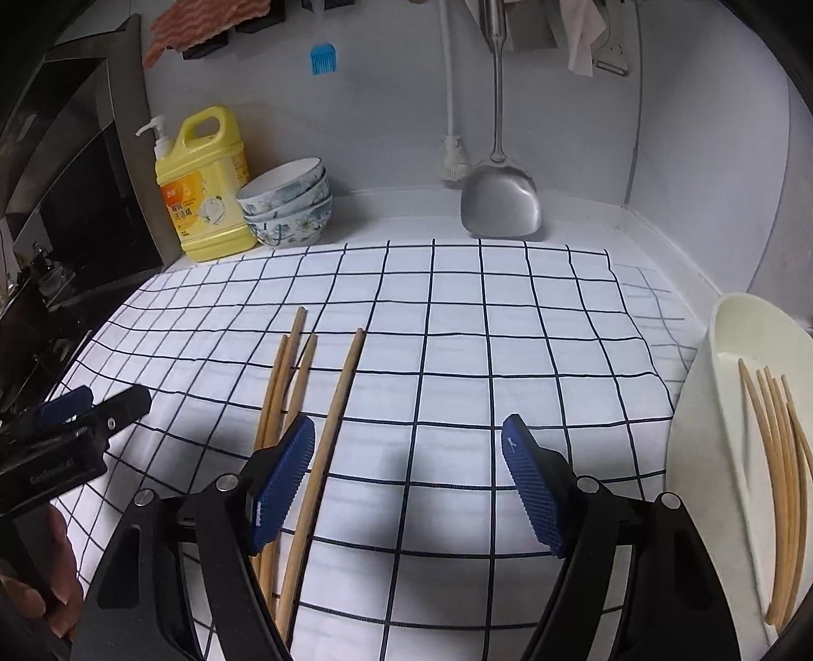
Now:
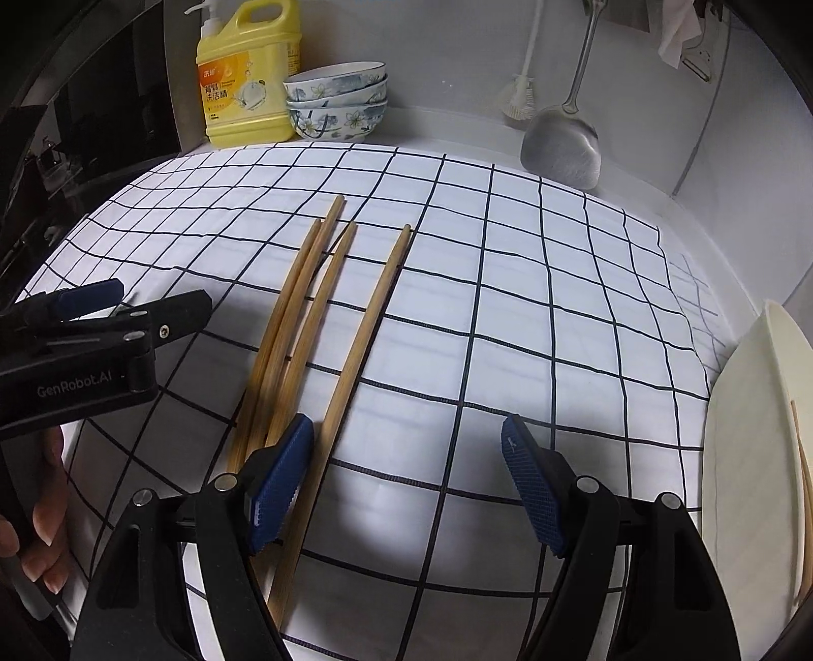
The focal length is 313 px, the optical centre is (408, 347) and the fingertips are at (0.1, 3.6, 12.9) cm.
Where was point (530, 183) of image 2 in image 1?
[470, 249]
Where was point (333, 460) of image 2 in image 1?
[314, 537]
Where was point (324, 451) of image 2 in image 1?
[307, 531]
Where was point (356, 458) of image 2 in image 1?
[331, 534]
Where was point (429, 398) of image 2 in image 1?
[383, 482]
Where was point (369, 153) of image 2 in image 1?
[322, 255]
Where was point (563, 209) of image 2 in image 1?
[504, 267]
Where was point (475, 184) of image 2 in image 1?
[418, 266]
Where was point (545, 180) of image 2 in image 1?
[485, 241]
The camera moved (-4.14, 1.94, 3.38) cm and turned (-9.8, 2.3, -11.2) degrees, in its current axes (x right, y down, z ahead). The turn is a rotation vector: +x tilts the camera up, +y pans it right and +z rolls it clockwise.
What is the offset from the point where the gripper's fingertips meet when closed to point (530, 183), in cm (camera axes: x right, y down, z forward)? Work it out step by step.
Same point in image 1: (470, 249)
Lens distortion: too large to triangulate
Depth by eye ≈ 24.9 cm
Right of the camera ≈ 11.5 cm
Down from the camera ≈ -15.4 cm
From the fingertips = (right, down, depth) − fingertips = (11.5, -15.4, 24.9) − (0.1, 3.6, 12.9) = (11.4, -19.0, 12.0) cm
If I closed now, would that point be between the fingertips? no
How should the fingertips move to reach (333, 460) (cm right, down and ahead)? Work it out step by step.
Same point in image 1: (314, 537)
Lens distortion: too large to triangulate
Depth by eye ≈ 11.6 cm
Right of the camera ≈ -3.0 cm
Down from the camera ≈ 4.5 cm
From the fingertips = (right, down, depth) − fingertips = (-3.0, 4.5, 11.6) − (0.1, 3.6, 12.9) = (-3.1, 0.9, -1.3) cm
If I closed now, would that point be between the fingertips? maybe
